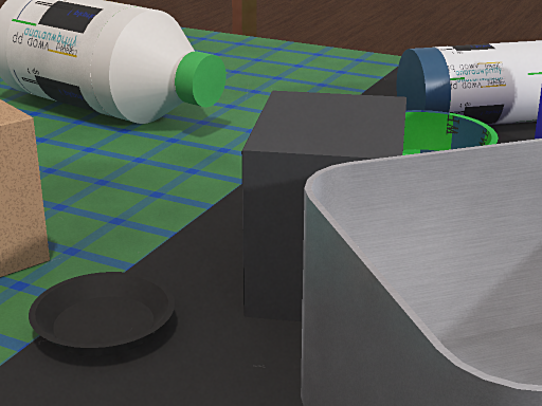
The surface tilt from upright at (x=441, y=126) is 14 deg.
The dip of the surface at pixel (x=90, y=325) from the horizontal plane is 0 deg.
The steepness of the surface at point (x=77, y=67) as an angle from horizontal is 83 deg.
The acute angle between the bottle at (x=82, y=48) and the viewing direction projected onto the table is 54 deg.
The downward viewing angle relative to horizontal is 25 deg.
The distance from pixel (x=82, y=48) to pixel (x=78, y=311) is 21.9 cm.
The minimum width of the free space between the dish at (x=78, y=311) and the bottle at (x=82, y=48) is 16.6 cm.
